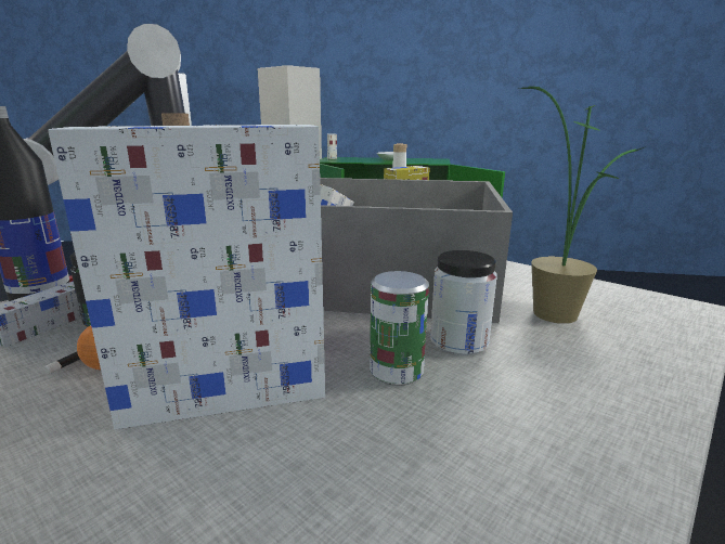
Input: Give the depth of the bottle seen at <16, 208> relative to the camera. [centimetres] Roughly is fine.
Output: 64
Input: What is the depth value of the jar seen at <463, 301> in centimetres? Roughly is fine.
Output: 57
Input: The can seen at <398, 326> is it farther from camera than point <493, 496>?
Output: yes
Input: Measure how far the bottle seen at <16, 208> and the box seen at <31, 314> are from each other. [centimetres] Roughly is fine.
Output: 16
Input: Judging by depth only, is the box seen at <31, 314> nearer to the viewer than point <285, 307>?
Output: no
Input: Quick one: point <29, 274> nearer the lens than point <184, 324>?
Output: no
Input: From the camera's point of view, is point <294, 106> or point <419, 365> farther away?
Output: point <294, 106>
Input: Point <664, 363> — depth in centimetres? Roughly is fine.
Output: 59
